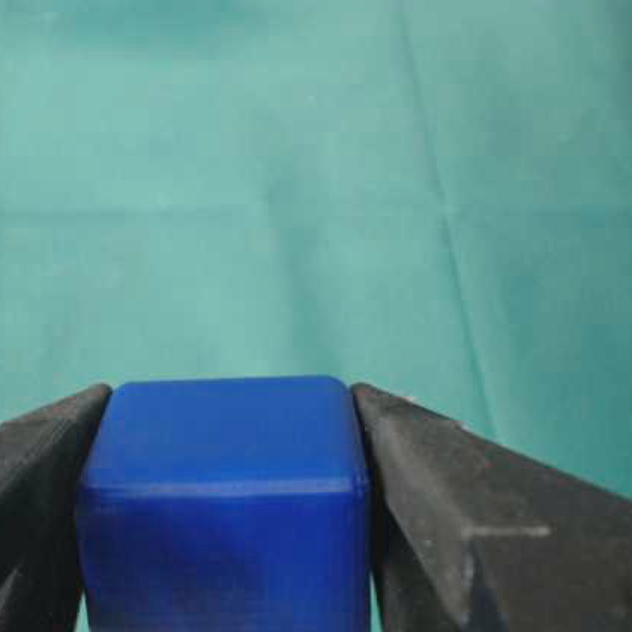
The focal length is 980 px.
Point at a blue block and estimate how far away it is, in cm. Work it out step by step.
Location: (222, 512)
Endpoints: (78, 541), (367, 538)
Size in pixels = √((367 − 78)² + (541 − 538)²) = 289 px
Real size ≈ 3.7 cm
Depth = focal length × real size ÷ size in pixels = 980 × 3.7 ÷ 289 = 12.5 cm
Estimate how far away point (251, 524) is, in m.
0.119
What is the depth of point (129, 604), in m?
0.124
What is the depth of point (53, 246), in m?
0.462
